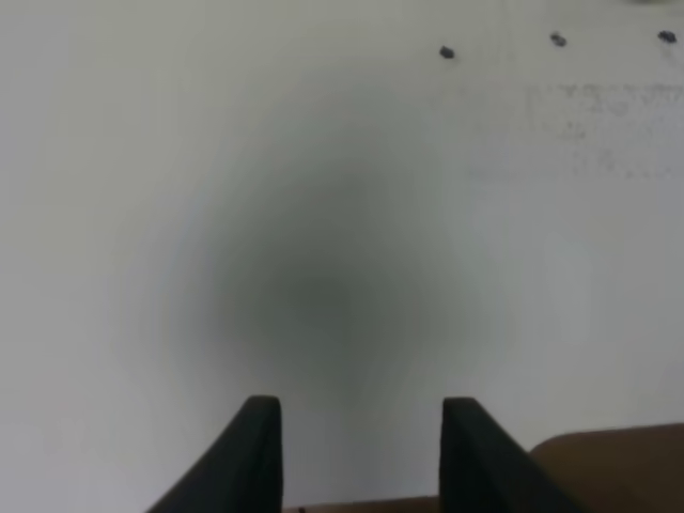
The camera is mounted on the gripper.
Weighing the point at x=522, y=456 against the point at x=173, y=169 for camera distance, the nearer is the point at x=522, y=456.
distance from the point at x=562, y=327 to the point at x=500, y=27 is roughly 0.188 m
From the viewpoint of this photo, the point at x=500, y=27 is 0.402 m away.
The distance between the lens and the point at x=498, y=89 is 0.391 m.
